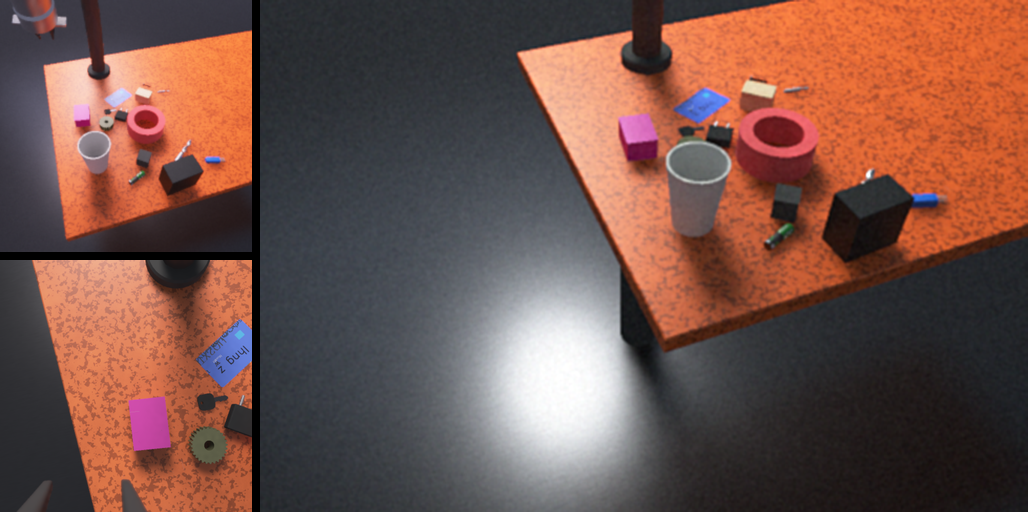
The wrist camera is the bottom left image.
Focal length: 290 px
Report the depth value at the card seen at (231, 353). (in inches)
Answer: about 15.9 inches
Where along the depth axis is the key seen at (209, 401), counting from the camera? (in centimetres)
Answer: about 39.8 centimetres
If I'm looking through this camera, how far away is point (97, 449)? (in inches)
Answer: about 15.7 inches
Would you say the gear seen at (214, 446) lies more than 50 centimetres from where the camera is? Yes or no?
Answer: no
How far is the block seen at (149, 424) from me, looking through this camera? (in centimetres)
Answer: about 36.6 centimetres
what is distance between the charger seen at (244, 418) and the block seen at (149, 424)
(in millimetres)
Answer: about 127 millimetres
